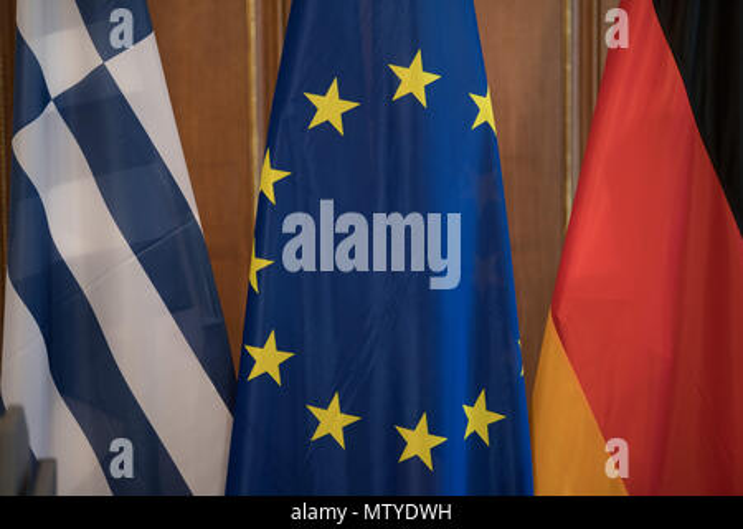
From the image, the width of the yellow star at (332, 420) is estimated at 0.10 m.
Measured from the camera, the yellow star at (332, 420) is 2.18 m away.
